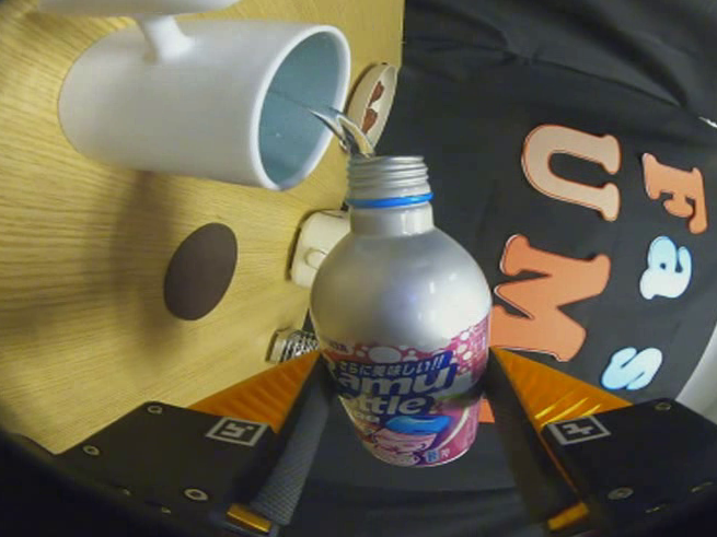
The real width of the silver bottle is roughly 6.0 cm.
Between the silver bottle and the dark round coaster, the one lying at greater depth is the dark round coaster.
